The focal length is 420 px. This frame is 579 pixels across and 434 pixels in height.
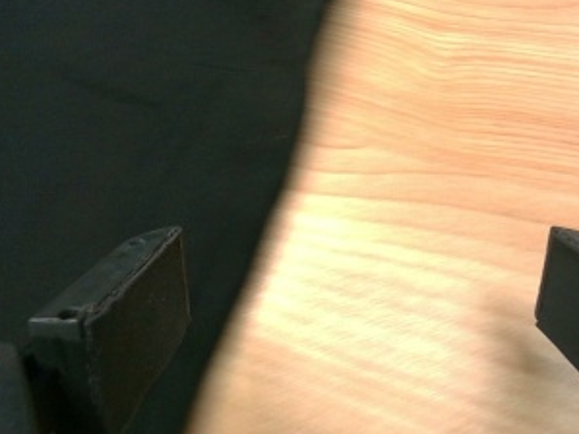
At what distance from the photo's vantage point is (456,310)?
0.381 feet

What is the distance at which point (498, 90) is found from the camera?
14.6cm

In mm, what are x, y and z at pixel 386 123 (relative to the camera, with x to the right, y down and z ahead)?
(35, -34, 150)

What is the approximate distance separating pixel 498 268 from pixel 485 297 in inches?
0.40

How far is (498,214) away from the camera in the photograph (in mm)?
126

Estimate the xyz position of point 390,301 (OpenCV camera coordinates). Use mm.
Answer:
(30, 25, 121)

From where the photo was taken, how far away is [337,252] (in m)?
0.131

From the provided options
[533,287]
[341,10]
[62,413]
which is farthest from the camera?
[341,10]

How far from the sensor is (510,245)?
0.398 ft

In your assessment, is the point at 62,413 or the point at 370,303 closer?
the point at 62,413

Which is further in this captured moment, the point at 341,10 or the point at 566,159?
the point at 341,10

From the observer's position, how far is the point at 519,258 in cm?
11.9

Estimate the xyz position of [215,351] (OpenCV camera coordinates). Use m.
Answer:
(-0.021, 0.040, 0.126)

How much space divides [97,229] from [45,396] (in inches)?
3.65

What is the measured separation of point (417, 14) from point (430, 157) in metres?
0.071

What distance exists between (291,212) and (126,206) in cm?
6.0

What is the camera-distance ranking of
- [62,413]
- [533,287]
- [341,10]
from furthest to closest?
[341,10], [533,287], [62,413]

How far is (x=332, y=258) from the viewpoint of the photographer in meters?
0.131

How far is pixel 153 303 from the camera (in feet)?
0.265

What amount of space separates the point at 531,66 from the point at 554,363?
0.347 ft

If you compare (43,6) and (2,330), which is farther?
(43,6)

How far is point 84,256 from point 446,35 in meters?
0.155

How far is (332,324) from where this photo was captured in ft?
0.400
